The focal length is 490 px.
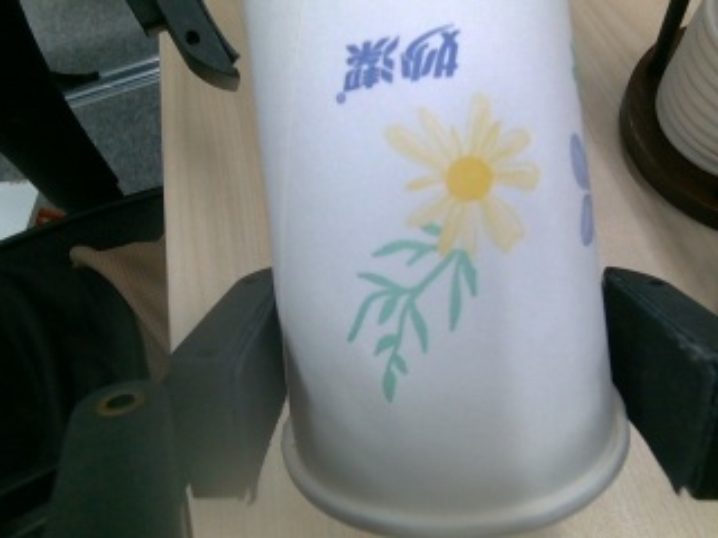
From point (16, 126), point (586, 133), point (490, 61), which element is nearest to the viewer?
point (490, 61)

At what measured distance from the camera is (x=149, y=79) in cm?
130.6

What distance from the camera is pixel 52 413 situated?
0.828 feet

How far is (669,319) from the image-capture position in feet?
0.216

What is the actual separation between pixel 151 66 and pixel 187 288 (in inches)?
52.25

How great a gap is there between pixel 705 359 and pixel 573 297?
0.018 m

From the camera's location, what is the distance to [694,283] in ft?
0.545

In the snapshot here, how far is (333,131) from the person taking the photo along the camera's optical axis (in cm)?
5.8

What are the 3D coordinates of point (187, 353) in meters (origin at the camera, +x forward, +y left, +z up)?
(0.065, 0.022, -0.011)

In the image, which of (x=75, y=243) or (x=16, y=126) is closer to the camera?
(x=16, y=126)

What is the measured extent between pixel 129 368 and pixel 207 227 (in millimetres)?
110

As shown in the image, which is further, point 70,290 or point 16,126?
point 16,126

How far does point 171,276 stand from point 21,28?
9.80 inches

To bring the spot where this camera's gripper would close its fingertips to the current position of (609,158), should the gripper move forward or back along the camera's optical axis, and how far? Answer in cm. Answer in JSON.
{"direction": "forward", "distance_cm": 8.3}

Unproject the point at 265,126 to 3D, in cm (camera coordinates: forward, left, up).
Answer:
(6.6, 1.2, 1.9)

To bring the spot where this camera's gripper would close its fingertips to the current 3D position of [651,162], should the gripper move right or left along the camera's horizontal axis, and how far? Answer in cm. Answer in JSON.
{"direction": "right", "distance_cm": 9.4}

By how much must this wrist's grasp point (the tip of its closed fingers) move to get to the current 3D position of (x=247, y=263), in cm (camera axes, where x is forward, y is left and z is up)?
(9.6, 6.5, 0.9)

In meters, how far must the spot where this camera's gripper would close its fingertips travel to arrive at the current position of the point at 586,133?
0.136

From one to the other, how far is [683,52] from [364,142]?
0.551ft

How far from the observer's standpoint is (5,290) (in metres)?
0.295

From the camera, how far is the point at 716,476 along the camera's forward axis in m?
0.059

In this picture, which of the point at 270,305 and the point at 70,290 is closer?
the point at 270,305

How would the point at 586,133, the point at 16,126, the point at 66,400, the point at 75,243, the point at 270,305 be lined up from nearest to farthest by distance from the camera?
the point at 270,305, the point at 586,133, the point at 66,400, the point at 16,126, the point at 75,243

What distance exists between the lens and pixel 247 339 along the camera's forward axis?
0.223 feet

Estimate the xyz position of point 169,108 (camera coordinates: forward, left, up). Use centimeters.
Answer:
(25.6, 9.5, 8.1)

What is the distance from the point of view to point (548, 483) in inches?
2.29
